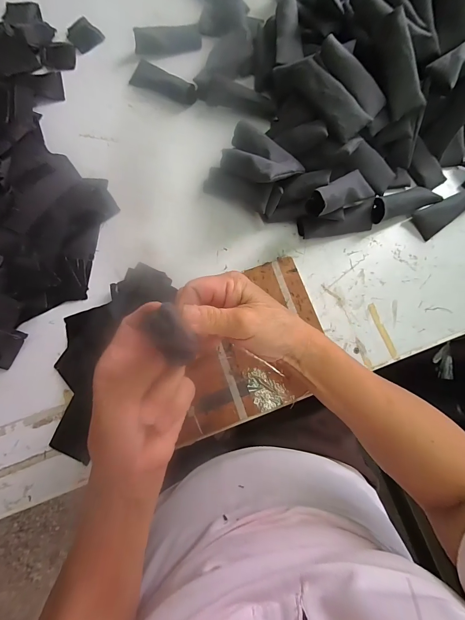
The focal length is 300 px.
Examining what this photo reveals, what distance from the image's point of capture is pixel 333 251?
43.4 centimetres

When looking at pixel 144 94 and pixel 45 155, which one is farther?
pixel 144 94

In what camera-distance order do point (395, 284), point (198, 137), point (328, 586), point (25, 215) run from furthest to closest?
point (198, 137)
point (395, 284)
point (25, 215)
point (328, 586)

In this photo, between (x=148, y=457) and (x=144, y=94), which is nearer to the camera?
(x=148, y=457)

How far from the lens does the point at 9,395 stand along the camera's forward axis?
14.95 inches

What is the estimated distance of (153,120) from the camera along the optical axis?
18.91 inches

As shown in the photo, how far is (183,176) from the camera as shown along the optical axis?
45.8cm

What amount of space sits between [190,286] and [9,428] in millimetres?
322

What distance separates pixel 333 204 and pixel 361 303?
0.141 m

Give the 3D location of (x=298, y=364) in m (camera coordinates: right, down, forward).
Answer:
(0.057, 0.048, 0.263)

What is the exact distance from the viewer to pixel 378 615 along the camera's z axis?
0.174 metres

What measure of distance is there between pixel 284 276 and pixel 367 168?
18.1 centimetres

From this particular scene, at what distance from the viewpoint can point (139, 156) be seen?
46.6cm

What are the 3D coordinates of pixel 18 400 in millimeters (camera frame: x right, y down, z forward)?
(-269, 113, 379)

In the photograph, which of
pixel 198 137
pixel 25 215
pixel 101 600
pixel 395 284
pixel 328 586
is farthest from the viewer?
pixel 198 137

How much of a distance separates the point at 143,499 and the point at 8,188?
37.9cm

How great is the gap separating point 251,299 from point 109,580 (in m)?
0.233

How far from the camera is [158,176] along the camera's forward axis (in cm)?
45.8

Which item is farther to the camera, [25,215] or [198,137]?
[198,137]

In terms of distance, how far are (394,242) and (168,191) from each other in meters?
0.340

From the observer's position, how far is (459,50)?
374 millimetres

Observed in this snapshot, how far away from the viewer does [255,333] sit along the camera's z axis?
231mm

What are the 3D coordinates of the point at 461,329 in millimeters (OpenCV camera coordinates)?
(313, 27, 414)
